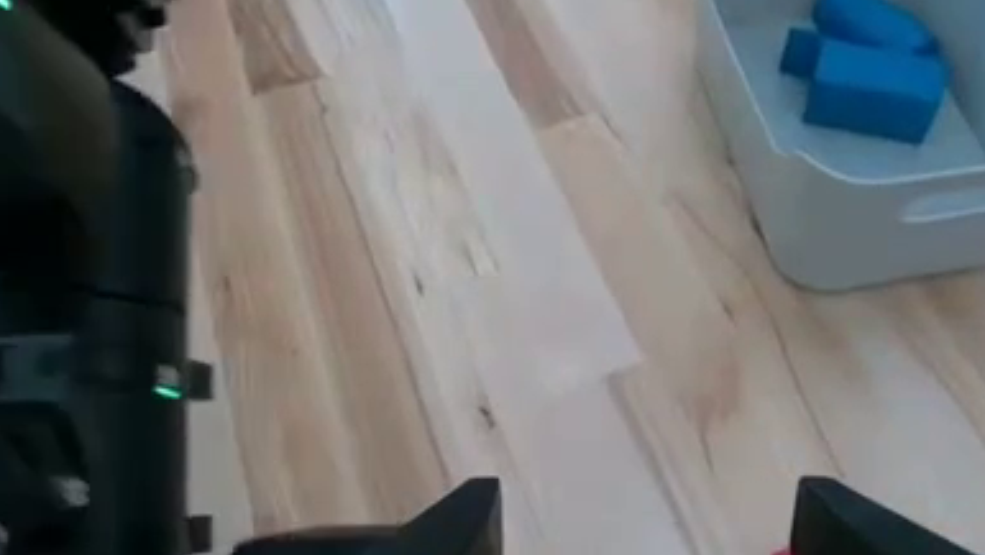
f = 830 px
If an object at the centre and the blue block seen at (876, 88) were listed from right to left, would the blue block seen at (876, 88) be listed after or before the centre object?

Before

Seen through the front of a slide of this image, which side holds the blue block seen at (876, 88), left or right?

Right

